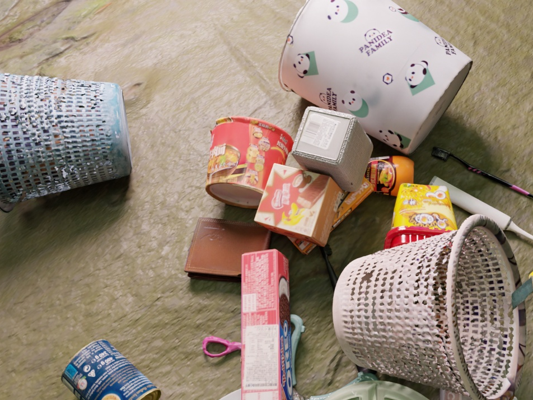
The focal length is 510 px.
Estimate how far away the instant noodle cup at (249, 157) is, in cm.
82.1
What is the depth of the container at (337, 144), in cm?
75.9
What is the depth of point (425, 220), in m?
0.725
